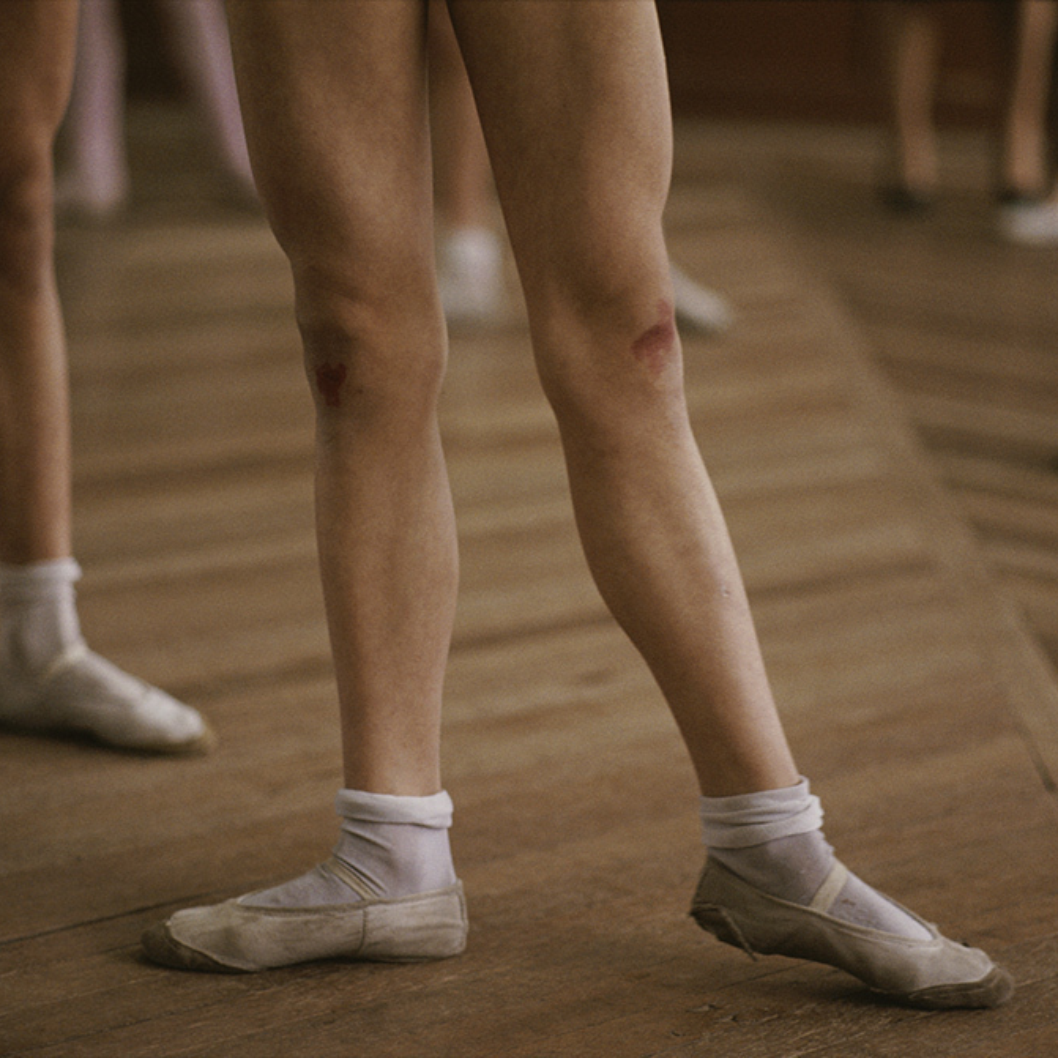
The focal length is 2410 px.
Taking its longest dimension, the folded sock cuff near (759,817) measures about 8 cm.
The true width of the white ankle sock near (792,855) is 7 cm.
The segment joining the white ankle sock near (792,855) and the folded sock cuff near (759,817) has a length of 3 cm.
